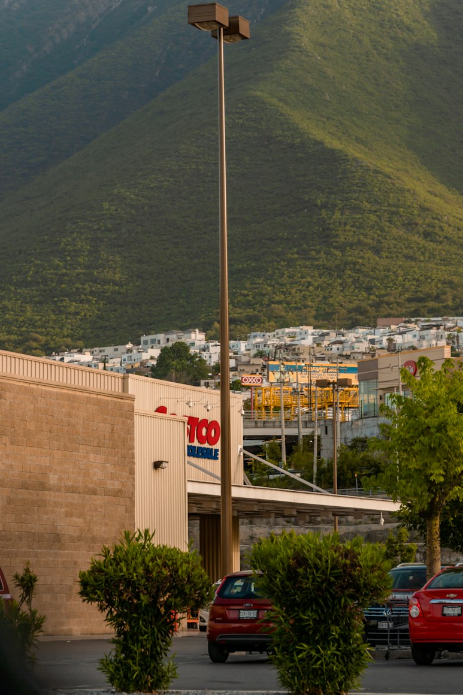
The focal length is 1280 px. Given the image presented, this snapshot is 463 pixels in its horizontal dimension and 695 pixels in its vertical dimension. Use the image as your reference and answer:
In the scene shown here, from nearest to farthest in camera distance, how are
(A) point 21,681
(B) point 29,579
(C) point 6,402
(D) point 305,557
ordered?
(A) point 21,681, (D) point 305,557, (B) point 29,579, (C) point 6,402

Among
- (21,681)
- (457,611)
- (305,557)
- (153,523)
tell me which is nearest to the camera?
(21,681)

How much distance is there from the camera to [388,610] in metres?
21.6

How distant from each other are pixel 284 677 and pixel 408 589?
1205 centimetres

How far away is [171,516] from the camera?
1438 inches

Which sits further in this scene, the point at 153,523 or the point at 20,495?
the point at 153,523

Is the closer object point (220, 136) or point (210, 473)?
point (220, 136)

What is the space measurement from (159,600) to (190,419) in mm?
27485

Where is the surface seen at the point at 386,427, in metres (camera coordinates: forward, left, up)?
(31.05, -3.76, -1.95)

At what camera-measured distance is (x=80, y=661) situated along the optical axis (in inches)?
769

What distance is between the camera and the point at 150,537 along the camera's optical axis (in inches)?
520

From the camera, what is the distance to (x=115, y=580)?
12562 mm

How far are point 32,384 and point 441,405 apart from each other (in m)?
9.52

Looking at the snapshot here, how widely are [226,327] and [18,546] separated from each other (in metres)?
8.82

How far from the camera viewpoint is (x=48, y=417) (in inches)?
1199

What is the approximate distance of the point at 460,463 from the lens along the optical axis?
2893 centimetres

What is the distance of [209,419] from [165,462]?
5.66 m

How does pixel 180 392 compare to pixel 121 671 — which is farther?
pixel 180 392

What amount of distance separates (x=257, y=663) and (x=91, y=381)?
14273mm

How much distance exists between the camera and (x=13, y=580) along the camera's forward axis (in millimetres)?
27321

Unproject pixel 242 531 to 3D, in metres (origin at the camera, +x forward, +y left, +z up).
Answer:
(65.87, -0.56, -9.50)

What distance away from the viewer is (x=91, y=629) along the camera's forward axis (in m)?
31.3

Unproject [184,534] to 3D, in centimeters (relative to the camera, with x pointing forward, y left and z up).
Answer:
(3720, 138, -545)
